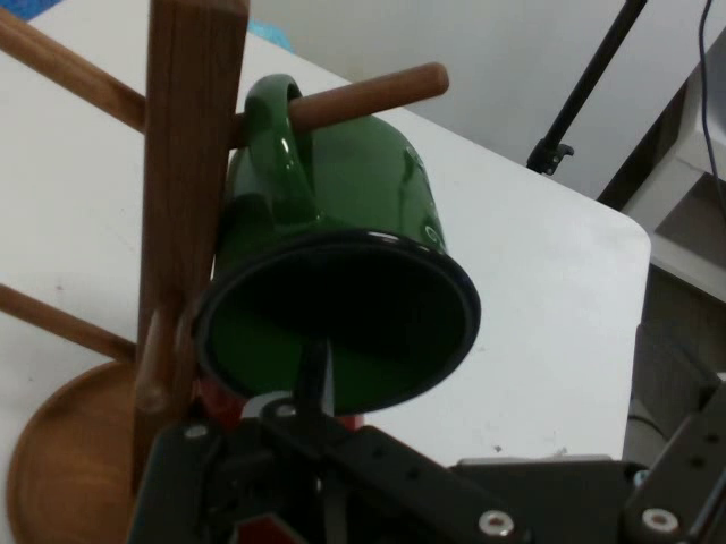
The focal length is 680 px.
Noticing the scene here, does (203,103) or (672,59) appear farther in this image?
(672,59)

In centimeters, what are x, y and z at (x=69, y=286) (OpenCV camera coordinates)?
(-19.3, 1.0, 45.4)

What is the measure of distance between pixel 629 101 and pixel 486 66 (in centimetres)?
21.3

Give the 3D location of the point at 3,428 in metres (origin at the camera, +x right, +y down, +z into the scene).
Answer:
(-0.201, 0.088, 0.387)

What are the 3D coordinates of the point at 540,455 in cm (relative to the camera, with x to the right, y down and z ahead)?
(12.1, 12.6, 47.1)

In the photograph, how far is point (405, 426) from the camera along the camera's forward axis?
0.456 meters

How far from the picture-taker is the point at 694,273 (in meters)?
1.142

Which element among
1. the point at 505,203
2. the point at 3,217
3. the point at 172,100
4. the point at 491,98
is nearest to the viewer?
the point at 172,100

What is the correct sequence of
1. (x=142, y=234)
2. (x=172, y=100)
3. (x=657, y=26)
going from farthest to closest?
(x=657, y=26), (x=142, y=234), (x=172, y=100)

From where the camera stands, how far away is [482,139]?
1.121 meters

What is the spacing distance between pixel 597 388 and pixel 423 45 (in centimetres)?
67.3

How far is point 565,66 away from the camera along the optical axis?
3.264ft

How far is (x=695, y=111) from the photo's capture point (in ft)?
3.430

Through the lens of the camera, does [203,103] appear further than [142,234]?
No

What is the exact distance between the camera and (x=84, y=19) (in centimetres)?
62.4

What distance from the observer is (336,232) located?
18.8 centimetres

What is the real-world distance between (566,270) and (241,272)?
453 mm

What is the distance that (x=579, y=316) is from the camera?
0.563 metres

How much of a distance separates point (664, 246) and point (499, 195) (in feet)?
2.147

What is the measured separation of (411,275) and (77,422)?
0.777ft

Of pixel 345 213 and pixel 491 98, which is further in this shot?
pixel 491 98

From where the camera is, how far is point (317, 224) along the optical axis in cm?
19.1

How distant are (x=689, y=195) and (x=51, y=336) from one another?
117.7 cm
